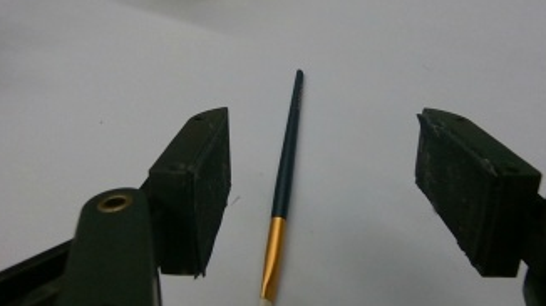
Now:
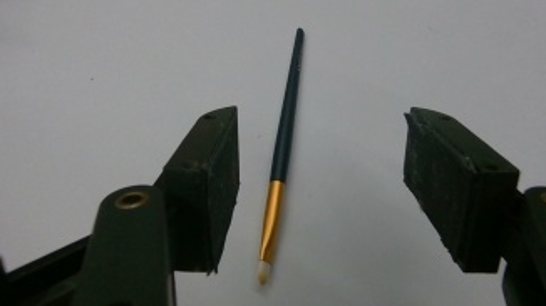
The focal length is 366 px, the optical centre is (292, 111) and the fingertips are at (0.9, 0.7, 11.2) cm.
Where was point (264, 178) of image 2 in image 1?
[265, 215]
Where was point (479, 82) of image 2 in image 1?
[478, 116]
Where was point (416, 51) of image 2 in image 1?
[413, 87]
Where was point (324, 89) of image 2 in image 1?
[323, 127]
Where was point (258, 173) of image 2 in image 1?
[259, 210]
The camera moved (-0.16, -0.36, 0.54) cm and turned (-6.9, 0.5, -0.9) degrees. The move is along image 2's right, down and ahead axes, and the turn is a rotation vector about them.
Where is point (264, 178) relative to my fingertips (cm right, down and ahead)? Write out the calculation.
Same point in image 1: (265, 215)
Lens distortion: small
Without the rotation = (265, 215) rotated by (6.9, -0.5, 0.9) degrees = (261, 168)
Parallax in y = 168 - 178 = -10 px
Pixels from centre = 168 - 111 = 57 px
Depth = (focal length * move down - pixels from centre * move ahead) / parallax = (366 * (-0.36) - 57 * 0.54) / (-10) = (-131.76 - 30.78) / (-10) = -162.54 / (-10) = 16.3 cm
Right of the camera = (x - centre x) * depth / focal length = (264 - 292) * 16.3 / 366 = -1.2 cm
Down from the camera = (y - centre y) * depth / focal length = (178 - 111) * 16.3 / 366 = 3.0 cm
Offset = (right, down, depth) - fingertips = (-1.2, 3.0, 16.3) - (0.9, 0.7, 11.2) = (-2.1, 2.3, 5.1) cm
If I closed now, would that point be between the fingertips? no
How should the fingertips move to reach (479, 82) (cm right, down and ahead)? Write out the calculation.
Same point in image 1: (478, 116)
Lens distortion: small
Without the rotation = (478, 116) rotated by (6.9, -0.5, 0.9) degrees = (475, 75)
Parallax in y = 75 - 82 = -7 px, too small to triangulate
Depth by eye ≈ 19.4 cm
Right of the camera = (x - centre x) * depth / focal length = (479 - 292) * 19.4 / 366 = 9.9 cm
Down from the camera = (y - centre y) * depth / focal length = (82 - 111) * 19.4 / 366 = -1.5 cm
Offset = (right, down, depth) - fingertips = (9.9, -1.5, 19.4) - (0.9, 0.7, 11.2) = (9.0, -2.2, 8.2) cm
If I closed now, would that point be between the fingertips? no
